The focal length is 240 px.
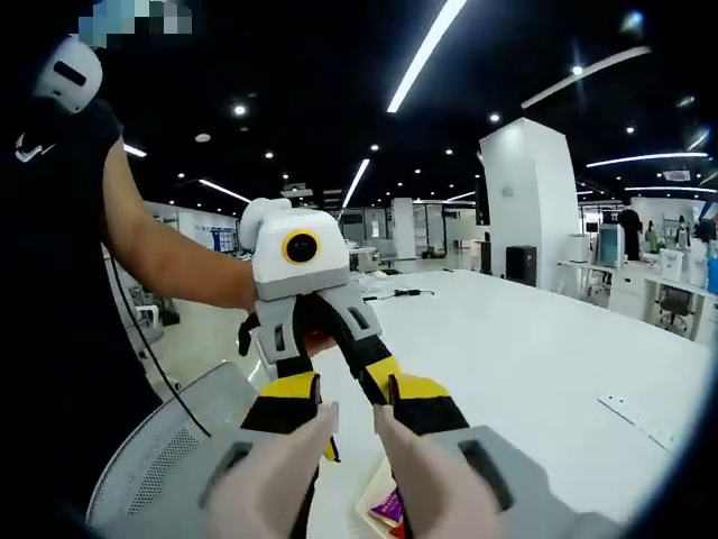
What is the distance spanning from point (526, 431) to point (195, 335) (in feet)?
11.76

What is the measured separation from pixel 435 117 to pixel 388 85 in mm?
962

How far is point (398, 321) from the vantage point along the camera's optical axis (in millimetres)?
834

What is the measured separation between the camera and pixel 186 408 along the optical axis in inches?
8.10

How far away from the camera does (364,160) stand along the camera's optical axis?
4.33 meters

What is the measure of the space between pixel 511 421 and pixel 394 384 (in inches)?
14.61

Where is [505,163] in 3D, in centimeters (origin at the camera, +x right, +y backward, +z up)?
(199.9, -247.6, 144.9)

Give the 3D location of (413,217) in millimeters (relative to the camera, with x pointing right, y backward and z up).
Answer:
(1444, -5773, 1369)

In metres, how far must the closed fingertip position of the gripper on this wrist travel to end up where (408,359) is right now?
0.48

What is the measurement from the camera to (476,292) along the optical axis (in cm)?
110.8

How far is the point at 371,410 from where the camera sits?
38.6 cm

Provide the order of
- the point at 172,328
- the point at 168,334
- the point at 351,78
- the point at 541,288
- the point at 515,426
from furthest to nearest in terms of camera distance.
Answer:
the point at 172,328, the point at 168,334, the point at 541,288, the point at 351,78, the point at 515,426

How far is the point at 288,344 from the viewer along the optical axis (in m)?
0.15

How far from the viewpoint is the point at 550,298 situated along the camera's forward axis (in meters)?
0.84

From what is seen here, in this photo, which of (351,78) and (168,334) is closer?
(351,78)

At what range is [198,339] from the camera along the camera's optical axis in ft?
8.42

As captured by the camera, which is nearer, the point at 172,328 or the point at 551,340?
the point at 551,340

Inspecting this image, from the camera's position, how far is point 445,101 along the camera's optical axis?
228.5 centimetres

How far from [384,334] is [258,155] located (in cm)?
429.2

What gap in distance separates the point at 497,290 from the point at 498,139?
265.1 centimetres

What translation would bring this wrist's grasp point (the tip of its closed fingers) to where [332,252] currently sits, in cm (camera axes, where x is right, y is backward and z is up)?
(-2.9, -4.8, 7.0)

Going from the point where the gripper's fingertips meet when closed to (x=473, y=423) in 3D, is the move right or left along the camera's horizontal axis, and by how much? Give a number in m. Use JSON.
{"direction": "right", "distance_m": 0.189}

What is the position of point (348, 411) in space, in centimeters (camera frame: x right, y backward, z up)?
(-1.5, -38.8, -26.2)

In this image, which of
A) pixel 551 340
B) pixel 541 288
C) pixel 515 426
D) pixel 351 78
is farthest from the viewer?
pixel 541 288

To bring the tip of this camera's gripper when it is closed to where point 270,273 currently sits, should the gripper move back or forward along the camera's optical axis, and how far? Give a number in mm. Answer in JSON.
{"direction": "forward", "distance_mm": 40}

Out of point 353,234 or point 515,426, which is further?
point 353,234

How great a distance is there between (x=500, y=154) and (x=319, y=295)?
3.47 m
